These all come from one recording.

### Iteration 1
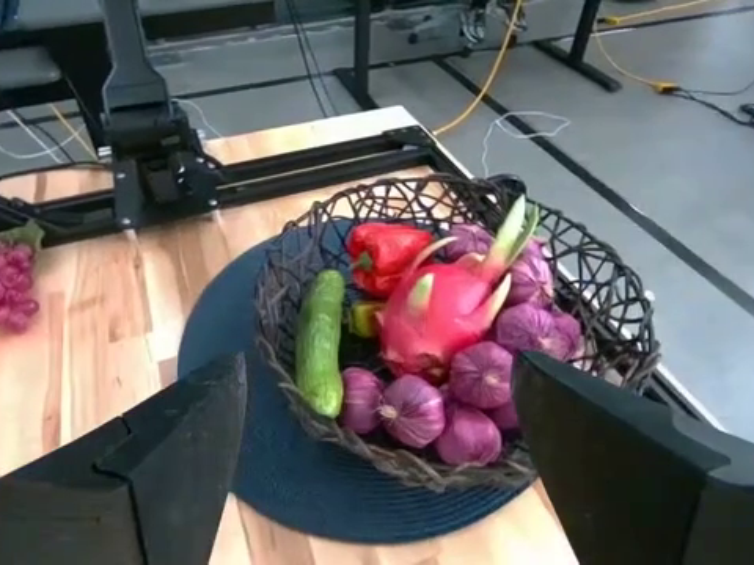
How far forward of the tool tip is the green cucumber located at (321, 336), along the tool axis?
Approx. 254 mm

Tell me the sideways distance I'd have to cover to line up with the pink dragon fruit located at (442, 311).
67 mm to the right

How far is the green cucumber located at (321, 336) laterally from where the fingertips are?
24 mm to the left


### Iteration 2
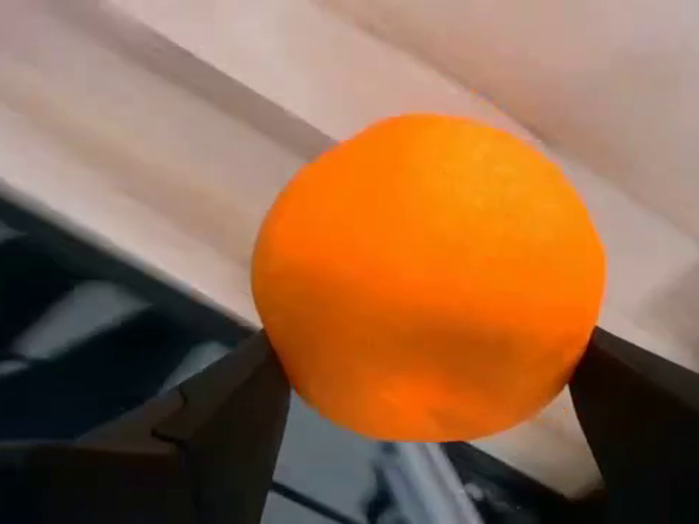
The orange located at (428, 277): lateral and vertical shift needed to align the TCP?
3 mm to the left; 24 mm up

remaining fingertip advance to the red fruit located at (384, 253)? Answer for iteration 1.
Approx. 345 mm

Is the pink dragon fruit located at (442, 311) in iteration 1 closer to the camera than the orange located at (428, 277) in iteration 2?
No

